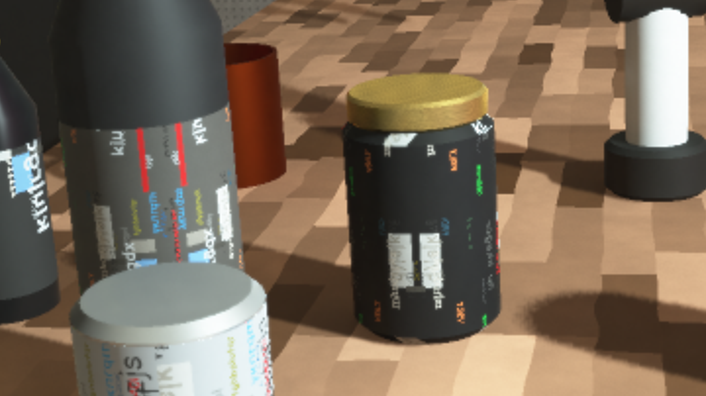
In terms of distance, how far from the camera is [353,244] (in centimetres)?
68.2

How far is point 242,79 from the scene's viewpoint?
3.072ft

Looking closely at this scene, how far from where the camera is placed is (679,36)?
2.795 ft

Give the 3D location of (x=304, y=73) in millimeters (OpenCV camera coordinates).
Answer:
(-49, -128, 1329)

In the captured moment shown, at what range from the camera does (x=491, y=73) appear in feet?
4.176

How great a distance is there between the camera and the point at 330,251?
2.686 feet

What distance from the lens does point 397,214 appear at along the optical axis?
0.653m

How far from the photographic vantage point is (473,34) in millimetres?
1470

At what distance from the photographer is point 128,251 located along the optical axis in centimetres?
55.4
